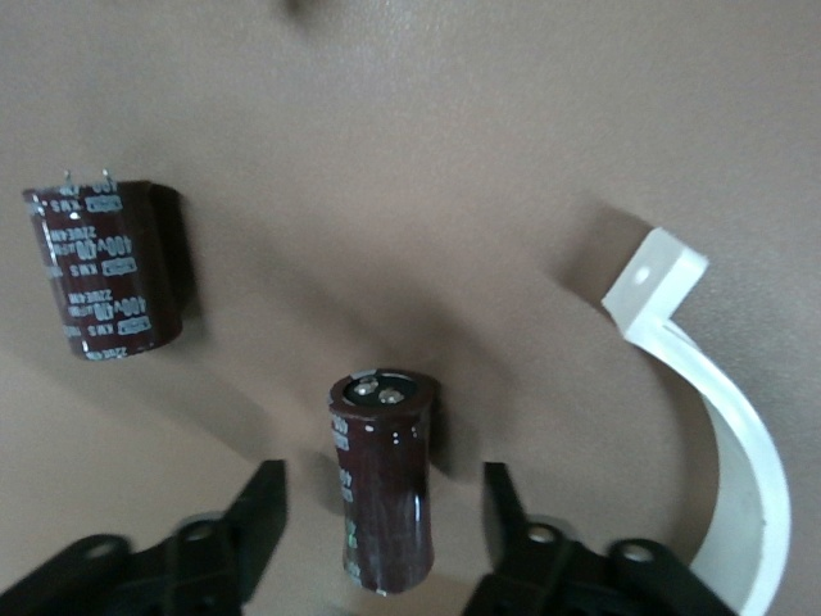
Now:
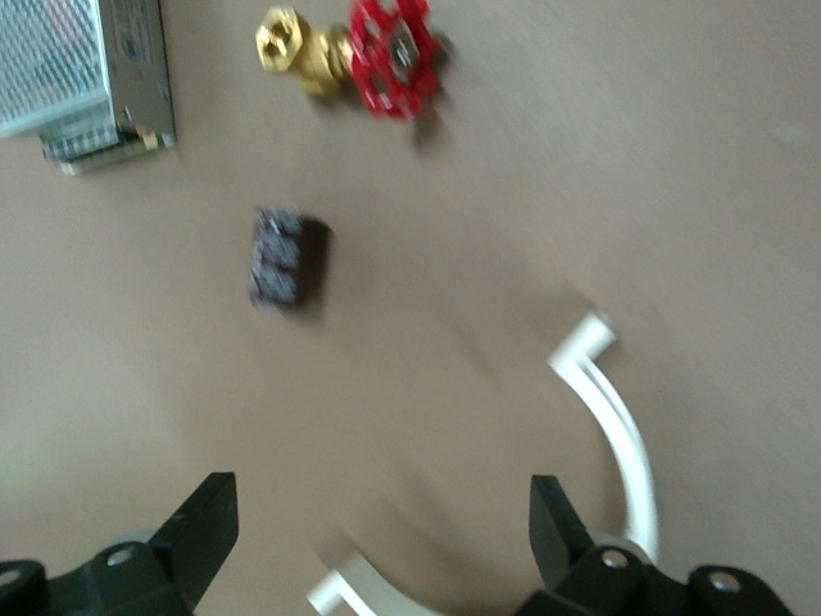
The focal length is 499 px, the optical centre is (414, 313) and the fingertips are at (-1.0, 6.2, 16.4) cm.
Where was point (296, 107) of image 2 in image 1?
out of view
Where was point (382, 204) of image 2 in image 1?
[260, 131]
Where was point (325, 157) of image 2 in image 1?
[128, 68]
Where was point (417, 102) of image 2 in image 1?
out of view
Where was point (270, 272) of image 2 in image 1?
[96, 299]
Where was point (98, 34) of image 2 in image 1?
out of view
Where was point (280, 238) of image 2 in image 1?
[91, 233]
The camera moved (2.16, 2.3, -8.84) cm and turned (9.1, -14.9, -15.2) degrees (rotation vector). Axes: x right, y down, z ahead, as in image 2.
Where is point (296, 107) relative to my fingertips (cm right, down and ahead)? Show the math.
Same point in image 1: out of view, so can't triangulate
Depth by eye ≈ 25.3 cm
Right of the camera = (x − centre x) × depth / focal length = (296 − 414) × 25.3 / 499 = -6.0 cm
Down from the camera = (y − centre y) × depth / focal length = (107 − 313) × 25.3 / 499 = -10.4 cm
Offset = (right, down, depth) − fingertips = (-6.0, -10.4, 25.3) − (-1.0, 6.2, 16.4) = (-5.0, -16.6, 8.9) cm
Would the fingertips close on that exact spot? no
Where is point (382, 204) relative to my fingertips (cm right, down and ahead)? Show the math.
Same point in image 1: (260, 131)
Lens distortion: small
With the camera's turn undone = (260, 131) rotated by (-9.1, 14.9, 15.2) degrees = (435, 206)
Disparity in x = 435 − 382 = 53 px
Pixels from centre = 435 − 414 = 21 px
Depth = (focal length × move right − pixels from centre × move ahead) / disparity = (499 × 2.16 − 21 × (-8.84)) / 53 = (1077.84 − (-185.64)) / 53 = 1263.48 / 53 = 23.8 cm
Right of the camera = (x − centre x) × depth / focal length = (382 − 414) × 23.8 / 499 = -1.5 cm
Down from the camera = (y − centre y) × depth / focal length = (204 − 313) × 23.8 / 499 = -5.2 cm
Offset = (right, down, depth) − fingertips = (-1.5, -5.2, 23.8) − (-1.0, 6.2, 16.4) = (-0.5, -11.4, 7.4) cm
Would the fingertips close on that exact spot? no
